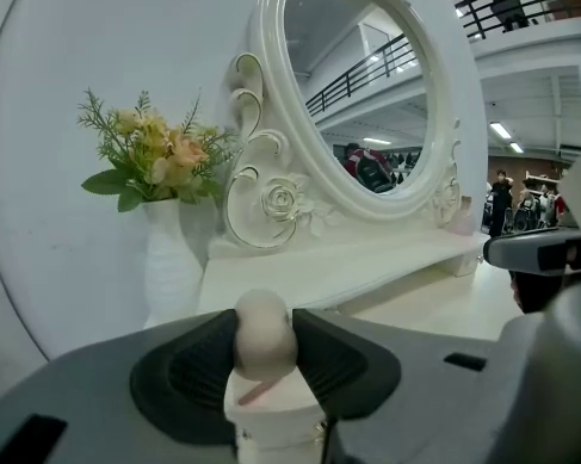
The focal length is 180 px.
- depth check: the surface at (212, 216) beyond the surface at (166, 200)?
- yes
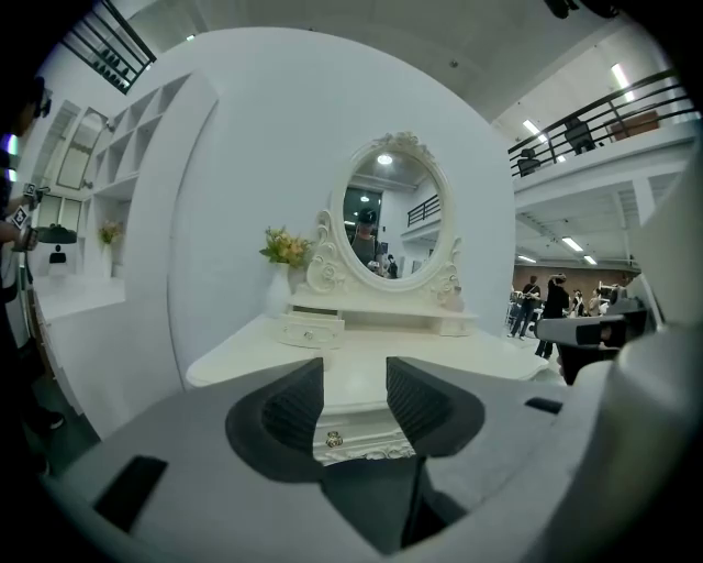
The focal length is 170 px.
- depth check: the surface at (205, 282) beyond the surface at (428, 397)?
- yes
